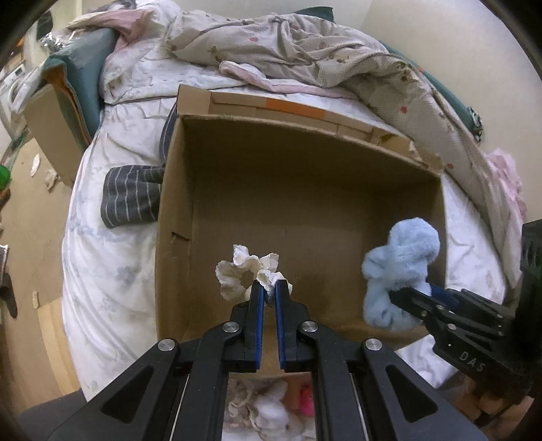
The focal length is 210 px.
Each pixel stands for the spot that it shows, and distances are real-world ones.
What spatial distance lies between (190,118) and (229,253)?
5.55 inches

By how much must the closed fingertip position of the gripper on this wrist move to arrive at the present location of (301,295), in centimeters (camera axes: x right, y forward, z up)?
(3.8, 9.8, -3.9)

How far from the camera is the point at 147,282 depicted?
0.204m

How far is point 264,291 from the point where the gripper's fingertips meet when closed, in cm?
1.7

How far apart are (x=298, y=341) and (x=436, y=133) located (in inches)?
26.65

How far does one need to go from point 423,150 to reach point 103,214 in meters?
0.434

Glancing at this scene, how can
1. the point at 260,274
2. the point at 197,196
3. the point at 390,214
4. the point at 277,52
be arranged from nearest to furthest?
the point at 260,274 < the point at 197,196 < the point at 390,214 < the point at 277,52

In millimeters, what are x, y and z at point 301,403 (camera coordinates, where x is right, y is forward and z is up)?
(34, 161, -179)

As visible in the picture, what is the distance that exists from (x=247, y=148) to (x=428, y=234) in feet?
0.556

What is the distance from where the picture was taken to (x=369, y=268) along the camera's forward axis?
6.31 inches

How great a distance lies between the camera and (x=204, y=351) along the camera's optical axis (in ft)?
0.209

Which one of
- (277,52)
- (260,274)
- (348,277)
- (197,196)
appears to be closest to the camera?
(260,274)

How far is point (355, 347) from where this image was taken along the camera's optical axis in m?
0.068

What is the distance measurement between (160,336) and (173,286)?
0.145 feet

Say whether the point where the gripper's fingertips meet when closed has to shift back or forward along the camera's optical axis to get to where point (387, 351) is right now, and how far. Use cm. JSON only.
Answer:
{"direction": "back", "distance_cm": 7.2}

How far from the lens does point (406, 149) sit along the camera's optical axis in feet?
0.778

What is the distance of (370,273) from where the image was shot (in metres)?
0.158

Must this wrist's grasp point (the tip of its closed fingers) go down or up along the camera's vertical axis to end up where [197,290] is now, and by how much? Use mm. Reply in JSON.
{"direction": "down", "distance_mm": 29}

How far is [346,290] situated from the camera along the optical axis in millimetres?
242

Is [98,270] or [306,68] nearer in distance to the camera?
[98,270]

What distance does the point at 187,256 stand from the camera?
201 mm

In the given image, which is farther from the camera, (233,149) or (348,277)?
(348,277)

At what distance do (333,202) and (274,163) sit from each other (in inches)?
3.84

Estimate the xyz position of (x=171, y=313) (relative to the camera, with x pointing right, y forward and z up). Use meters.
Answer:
(-0.073, 0.137, -0.062)

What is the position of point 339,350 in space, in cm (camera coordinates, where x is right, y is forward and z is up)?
(2.6, 6.4, -4.4)

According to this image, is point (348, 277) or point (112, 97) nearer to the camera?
point (348, 277)

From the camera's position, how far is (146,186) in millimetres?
232
